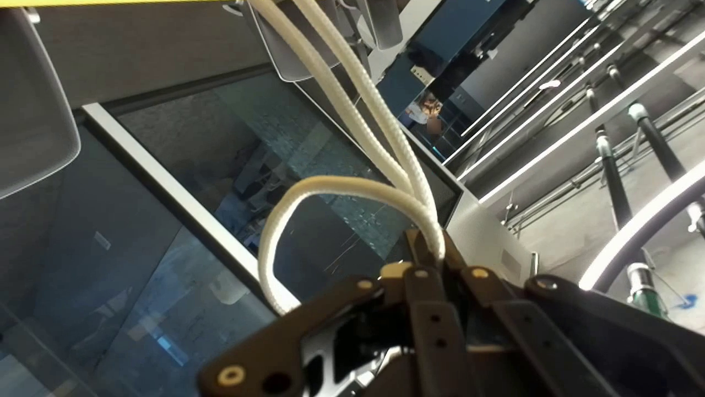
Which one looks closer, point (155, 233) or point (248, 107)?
point (155, 233)

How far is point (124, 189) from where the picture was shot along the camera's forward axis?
2.673 metres

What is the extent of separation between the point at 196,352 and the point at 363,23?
2.724 meters

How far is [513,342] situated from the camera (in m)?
0.091

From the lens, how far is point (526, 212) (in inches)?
239.07

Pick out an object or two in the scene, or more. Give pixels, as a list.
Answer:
- white rope [352,71]

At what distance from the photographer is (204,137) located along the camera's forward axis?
375.4cm

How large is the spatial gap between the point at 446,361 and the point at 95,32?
265.7 cm

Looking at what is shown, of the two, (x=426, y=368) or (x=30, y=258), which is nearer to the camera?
(x=426, y=368)

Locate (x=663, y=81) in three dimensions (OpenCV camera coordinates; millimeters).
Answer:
(3697, -1429, 4829)

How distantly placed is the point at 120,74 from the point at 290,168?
1.714 m

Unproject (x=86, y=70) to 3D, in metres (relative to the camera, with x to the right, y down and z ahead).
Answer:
(-1.515, -0.738, 2.284)

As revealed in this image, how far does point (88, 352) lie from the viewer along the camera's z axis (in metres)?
3.711

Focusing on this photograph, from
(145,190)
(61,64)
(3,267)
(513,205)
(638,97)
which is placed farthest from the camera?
(513,205)

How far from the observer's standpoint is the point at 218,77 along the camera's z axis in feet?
11.413

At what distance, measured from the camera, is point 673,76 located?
4784 mm

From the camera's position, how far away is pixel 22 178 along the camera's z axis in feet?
1.951

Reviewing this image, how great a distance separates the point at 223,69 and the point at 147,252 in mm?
1633
